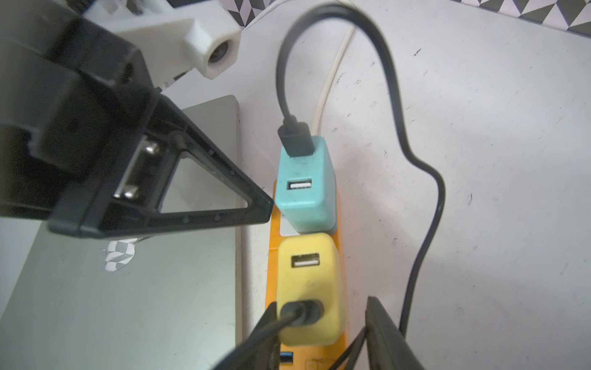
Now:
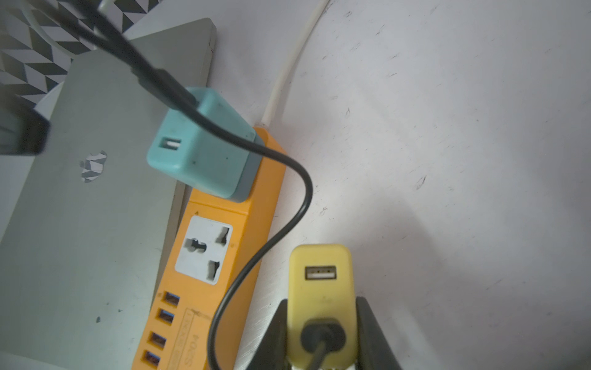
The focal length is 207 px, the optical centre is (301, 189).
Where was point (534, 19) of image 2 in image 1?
[495, 73]
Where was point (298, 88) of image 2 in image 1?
[333, 141]
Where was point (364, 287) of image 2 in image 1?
[462, 303]
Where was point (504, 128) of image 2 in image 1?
[511, 147]
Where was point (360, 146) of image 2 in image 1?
[406, 179]
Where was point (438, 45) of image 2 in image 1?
[435, 96]
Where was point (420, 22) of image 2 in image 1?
[415, 82]
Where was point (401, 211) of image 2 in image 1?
[464, 226]
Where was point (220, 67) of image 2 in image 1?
[251, 133]
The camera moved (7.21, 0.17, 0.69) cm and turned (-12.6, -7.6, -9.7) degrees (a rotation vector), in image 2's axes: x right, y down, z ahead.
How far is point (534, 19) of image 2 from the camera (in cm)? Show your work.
In image 1: (495, 73)
Lens distortion: small, but non-square pixels can throw off triangulation
Depth by eye ≈ 15.1 cm
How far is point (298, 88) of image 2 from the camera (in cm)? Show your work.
In image 1: (333, 141)
Lens distortion: small, but non-square pixels can throw off triangulation
Depth by eye ≈ 18.2 cm
